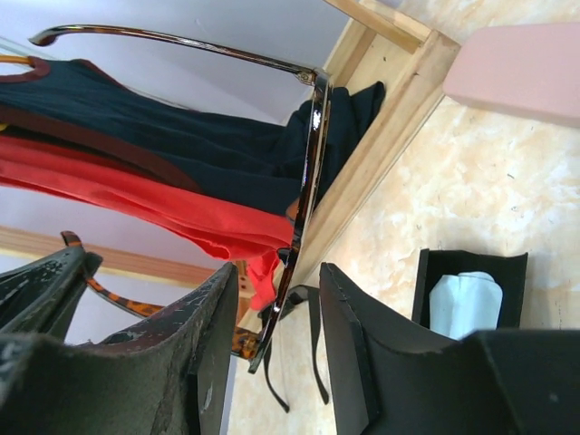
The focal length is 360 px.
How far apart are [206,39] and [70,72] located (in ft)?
0.799

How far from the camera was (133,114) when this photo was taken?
0.480m

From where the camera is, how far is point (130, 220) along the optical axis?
0.712m

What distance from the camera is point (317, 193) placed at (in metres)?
0.495

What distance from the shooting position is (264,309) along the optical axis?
0.582 m

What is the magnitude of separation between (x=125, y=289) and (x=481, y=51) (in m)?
0.684

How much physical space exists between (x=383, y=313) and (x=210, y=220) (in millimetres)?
342

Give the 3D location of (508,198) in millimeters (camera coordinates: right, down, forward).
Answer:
(190, -20, 305)

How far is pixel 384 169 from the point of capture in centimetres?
45.3

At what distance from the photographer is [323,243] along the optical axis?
20.47 inches

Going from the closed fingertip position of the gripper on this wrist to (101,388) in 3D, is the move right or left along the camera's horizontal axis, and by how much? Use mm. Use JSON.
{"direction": "left", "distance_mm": 19}

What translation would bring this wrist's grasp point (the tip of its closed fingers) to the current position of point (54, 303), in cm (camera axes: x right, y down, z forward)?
(-12.9, 2.6, 4.9)

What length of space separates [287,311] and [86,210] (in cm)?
43.4

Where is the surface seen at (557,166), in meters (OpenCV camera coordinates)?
(0.211, -0.043, 0.277)

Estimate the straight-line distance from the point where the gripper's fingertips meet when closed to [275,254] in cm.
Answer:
43.3

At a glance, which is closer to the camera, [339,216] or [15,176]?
[15,176]

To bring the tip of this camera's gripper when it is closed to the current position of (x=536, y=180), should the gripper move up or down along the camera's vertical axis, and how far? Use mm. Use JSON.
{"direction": "up", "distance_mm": 53}

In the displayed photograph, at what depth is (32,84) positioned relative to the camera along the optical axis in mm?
410

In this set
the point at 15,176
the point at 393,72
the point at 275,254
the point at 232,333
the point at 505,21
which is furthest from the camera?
the point at 275,254

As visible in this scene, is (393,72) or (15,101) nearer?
(15,101)

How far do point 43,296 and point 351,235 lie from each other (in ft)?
1.224

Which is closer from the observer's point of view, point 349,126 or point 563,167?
point 563,167

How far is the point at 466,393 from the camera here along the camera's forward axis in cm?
3.6

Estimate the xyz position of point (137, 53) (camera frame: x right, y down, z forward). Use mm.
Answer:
(-303, -330, 698)

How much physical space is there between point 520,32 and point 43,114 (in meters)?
0.431

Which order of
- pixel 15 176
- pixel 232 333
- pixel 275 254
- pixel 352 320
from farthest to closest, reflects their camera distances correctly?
pixel 275 254
pixel 15 176
pixel 232 333
pixel 352 320

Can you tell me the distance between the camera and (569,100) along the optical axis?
0.836ft
